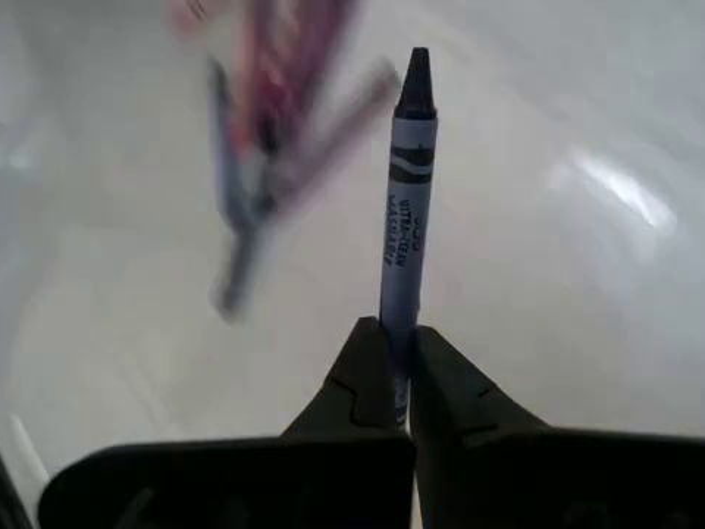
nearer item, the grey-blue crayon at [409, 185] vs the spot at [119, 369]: The grey-blue crayon at [409, 185].
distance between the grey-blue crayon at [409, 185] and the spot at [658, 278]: 113mm.
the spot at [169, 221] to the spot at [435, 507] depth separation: 185mm.
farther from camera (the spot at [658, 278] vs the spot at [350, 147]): The spot at [350, 147].
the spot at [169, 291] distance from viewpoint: 247mm.
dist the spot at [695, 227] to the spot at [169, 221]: 237mm.
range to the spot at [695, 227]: 151mm.
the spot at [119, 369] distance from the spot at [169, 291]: 50mm.
